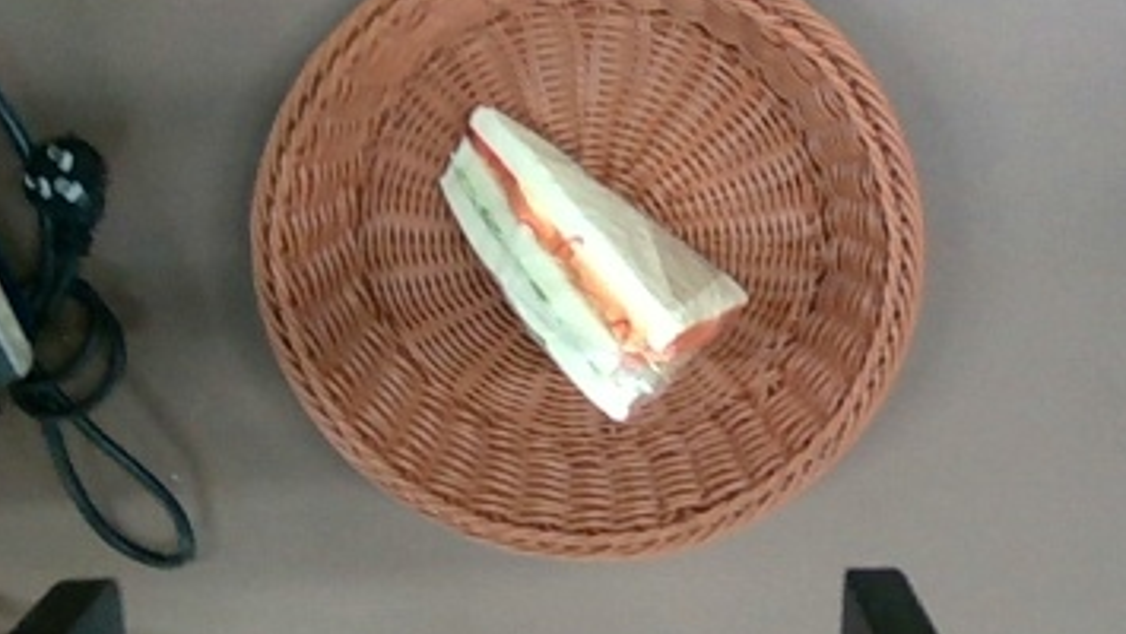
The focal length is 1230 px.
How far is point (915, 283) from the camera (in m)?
0.534
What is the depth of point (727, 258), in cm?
57.6
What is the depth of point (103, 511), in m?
0.634
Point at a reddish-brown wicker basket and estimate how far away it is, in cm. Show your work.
Location: (645, 49)
Edges: (255, 242), (921, 242)
Span in the image = 921 - 255 = 666 px
True span: about 28.9 cm
Depth = focal length * true span / span in the image = 1230 * 28.9 / 666 = 53.4 cm
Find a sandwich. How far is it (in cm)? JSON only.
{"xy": [610, 293], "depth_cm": 48.2}
